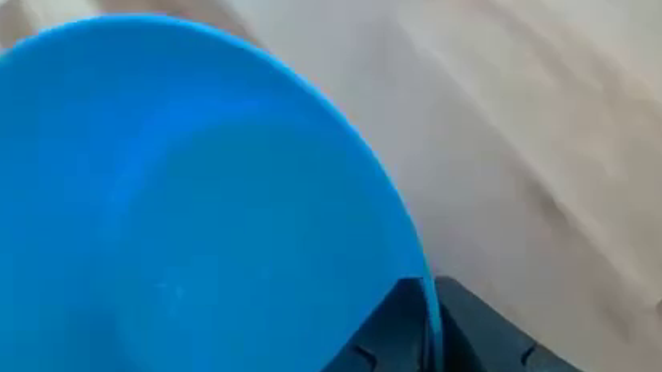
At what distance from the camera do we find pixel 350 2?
0.646 feet

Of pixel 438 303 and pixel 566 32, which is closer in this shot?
pixel 438 303

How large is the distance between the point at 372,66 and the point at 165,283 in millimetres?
101

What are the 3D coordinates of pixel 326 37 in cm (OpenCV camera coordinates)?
(-0.1, -5.5, 19.6)

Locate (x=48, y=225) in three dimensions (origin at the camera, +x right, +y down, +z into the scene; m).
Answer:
(-0.073, 0.010, 0.141)

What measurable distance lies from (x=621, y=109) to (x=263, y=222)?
0.116m

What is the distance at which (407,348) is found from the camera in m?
0.071

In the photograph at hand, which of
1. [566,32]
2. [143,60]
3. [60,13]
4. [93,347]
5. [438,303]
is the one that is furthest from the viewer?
[60,13]

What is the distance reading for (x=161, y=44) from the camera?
116mm

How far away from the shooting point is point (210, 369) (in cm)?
14.1

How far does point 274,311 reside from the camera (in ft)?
0.449

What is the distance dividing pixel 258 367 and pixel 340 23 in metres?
0.125

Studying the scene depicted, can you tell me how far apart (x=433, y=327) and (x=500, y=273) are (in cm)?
7.7

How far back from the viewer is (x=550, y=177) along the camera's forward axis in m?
0.159

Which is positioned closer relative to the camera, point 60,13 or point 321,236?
point 321,236

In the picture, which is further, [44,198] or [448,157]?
[448,157]

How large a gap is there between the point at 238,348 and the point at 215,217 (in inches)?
1.40

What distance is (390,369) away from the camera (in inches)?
2.56

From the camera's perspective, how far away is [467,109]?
17.3 cm

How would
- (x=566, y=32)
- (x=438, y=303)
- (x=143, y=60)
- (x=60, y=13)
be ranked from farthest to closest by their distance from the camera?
(x=60, y=13)
(x=566, y=32)
(x=143, y=60)
(x=438, y=303)

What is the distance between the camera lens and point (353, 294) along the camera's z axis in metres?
0.128

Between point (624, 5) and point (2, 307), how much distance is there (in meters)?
0.204

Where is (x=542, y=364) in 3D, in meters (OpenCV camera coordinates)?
(0.028, 0.024, 0.065)
